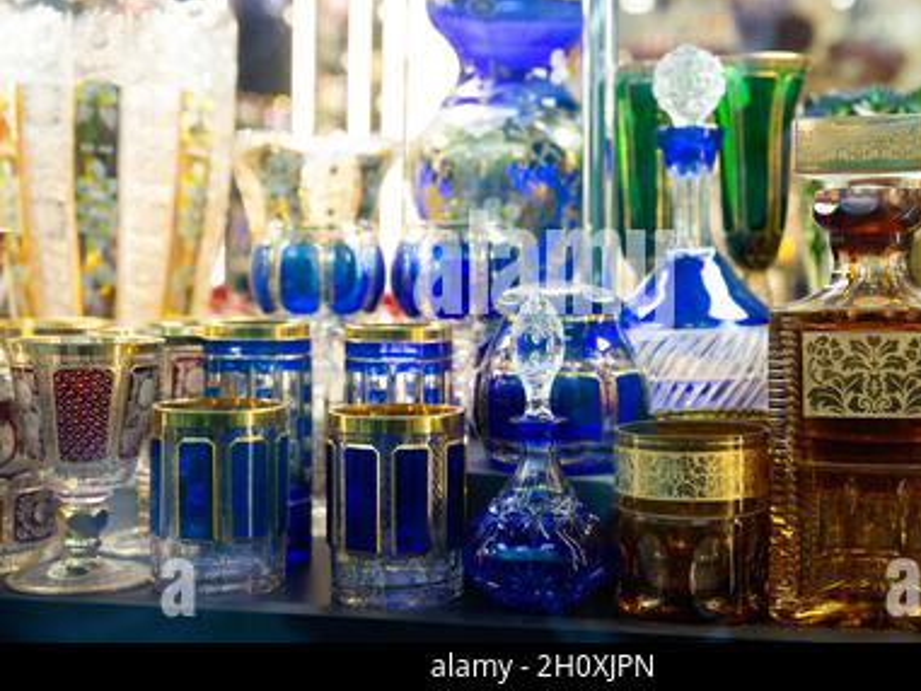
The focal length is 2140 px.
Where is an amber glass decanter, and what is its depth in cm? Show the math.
Position in the image: (876, 402)
Opposite edges: (871, 117), (881, 624)
Apparent size = sqrt((881 - 871)^2 + (624 - 117)^2) = 507 px
Physical size: about 25.1 cm
Distance from the camera = focal length * physical size / apparent size = 2140 * 25.1 / 507 = 105.9 cm
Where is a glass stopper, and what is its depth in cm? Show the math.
Position in the image: (687, 85)
Opposite edges: (685, 126), (690, 44)
Apparent size = sqrt((690 - 685)^2 + (126 - 44)^2) = 82 px
Physical size: about 4.8 cm
Distance from the camera = focal length * physical size / apparent size = 2140 * 4.8 / 82 = 125.3 cm
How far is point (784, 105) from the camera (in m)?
1.343
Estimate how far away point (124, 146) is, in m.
1.396
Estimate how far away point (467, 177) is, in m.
1.322
